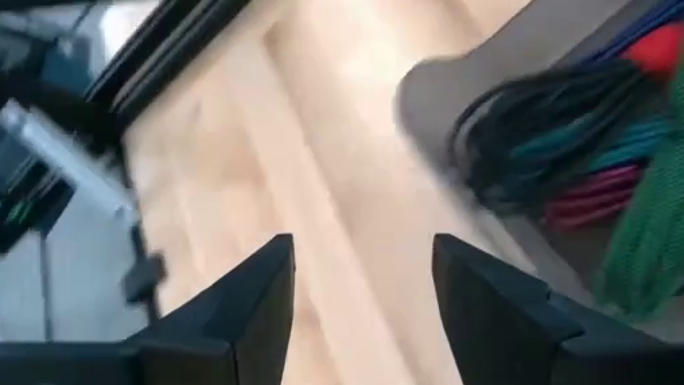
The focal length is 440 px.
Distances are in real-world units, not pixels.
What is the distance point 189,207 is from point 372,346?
0.21 meters

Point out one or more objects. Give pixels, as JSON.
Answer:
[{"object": "red tie", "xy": [657, 45]}]

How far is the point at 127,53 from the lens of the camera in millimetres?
445

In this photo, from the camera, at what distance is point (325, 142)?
0.32 meters

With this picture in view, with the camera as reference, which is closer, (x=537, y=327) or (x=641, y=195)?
(x=537, y=327)

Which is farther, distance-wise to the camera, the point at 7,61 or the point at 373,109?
the point at 7,61

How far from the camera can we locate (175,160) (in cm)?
40.6

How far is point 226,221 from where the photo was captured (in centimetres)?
35.6

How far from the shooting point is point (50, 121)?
40.3 centimetres

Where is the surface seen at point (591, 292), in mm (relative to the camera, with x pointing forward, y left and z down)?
(213, -119, 48)

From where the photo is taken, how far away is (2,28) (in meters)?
1.28

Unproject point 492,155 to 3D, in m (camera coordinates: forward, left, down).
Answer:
(0.205, -0.070, -0.017)

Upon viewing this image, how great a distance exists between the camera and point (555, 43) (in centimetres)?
23.7

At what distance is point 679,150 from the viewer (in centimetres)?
17.2

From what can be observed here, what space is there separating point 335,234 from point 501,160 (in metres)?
0.13

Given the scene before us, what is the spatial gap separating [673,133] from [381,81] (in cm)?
17.2

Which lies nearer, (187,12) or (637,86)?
(637,86)

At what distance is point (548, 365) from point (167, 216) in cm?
38.5
